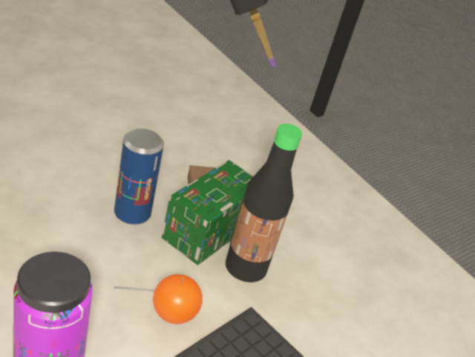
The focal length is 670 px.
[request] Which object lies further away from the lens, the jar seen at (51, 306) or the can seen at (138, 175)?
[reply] The can
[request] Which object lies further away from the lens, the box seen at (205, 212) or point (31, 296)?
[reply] The box seen at (205, 212)
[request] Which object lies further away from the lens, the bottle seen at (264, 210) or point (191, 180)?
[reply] Point (191, 180)
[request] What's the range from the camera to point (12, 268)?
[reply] About 32.7 inches
